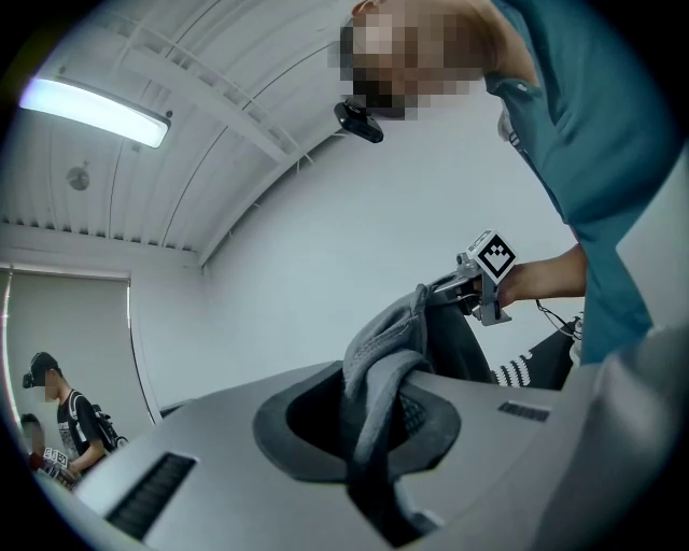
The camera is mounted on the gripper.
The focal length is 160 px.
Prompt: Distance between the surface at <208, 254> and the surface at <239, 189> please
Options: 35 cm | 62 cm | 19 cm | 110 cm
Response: 110 cm

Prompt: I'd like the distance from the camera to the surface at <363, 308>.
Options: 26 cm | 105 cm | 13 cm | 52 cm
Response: 105 cm

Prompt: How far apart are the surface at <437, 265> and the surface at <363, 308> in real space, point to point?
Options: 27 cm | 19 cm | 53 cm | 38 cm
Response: 53 cm

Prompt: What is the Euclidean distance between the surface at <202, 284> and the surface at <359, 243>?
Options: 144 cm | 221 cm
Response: 221 cm

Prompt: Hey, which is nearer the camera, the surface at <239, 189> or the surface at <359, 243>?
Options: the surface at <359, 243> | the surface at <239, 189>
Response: the surface at <359, 243>

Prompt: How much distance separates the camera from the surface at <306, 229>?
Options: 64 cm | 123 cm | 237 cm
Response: 123 cm

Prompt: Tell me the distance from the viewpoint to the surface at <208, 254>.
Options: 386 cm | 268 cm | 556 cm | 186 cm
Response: 186 cm

